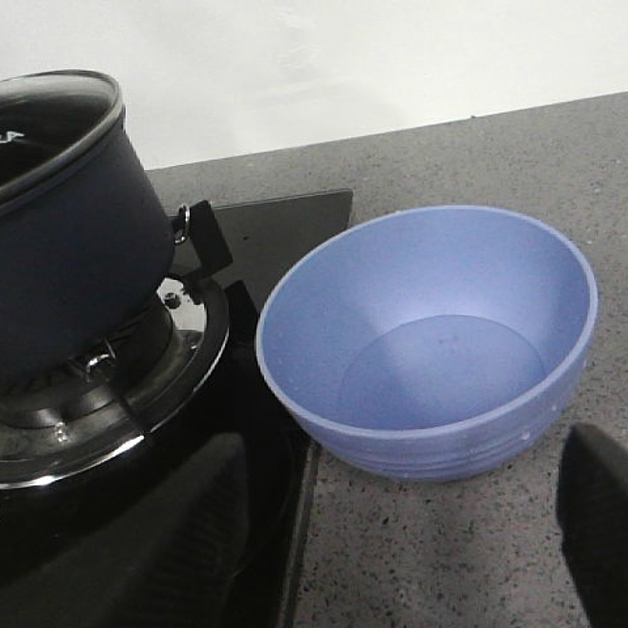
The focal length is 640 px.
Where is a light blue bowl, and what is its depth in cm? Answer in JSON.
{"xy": [424, 340], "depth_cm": 34.9}
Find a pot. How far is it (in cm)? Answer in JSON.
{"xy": [79, 234], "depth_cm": 28.1}
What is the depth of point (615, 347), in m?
0.334
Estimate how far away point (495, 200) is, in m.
0.467
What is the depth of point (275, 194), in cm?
53.1
